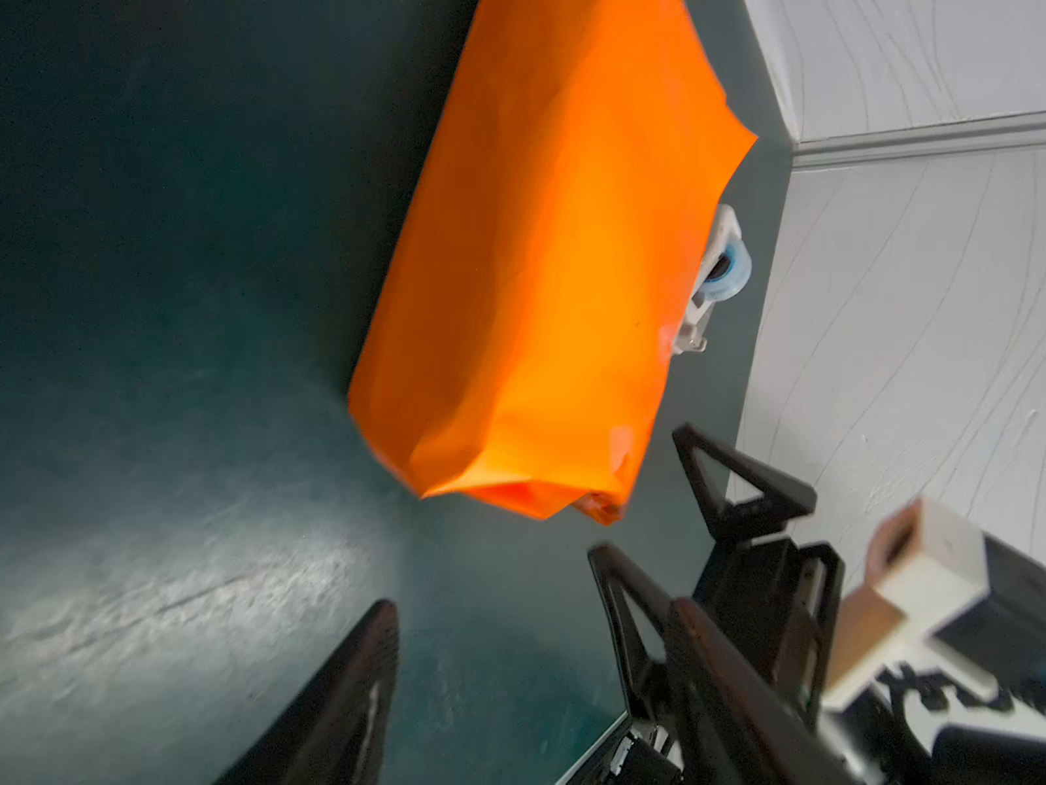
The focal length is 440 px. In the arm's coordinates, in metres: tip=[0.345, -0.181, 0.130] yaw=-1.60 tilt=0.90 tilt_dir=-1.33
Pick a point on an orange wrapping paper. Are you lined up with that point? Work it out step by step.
Orange wrapping paper: at (588, 148)
Going straight down, the gripper lands at: (295, 469)
Error right in the picture: about 0.079 m
Error up in the picture: about 0.107 m
Picture right, in the arm's axes = (cos(yaw), sin(yaw)) = (cos(-1.60), sin(-1.60)) = (-0.029, -1.000)
Picture up, in the arm's axes = (-sin(yaw), cos(yaw)) = (1.000, -0.029)
Move = error right * picture right + error up * picture up = 0.079 * (-0.029, -1.000) + 0.107 * (1.000, -0.029) = (0.105, -0.082) m
Target = tip + move = (0.345, -0.181) + (0.105, -0.082) = (0.450, -0.263) m
Length of the move = sqrt(0.105^2 + (-0.082)^2) = 0.133 m
Lined up (within 0.02 m)? 0.133 >= 0.02, so no
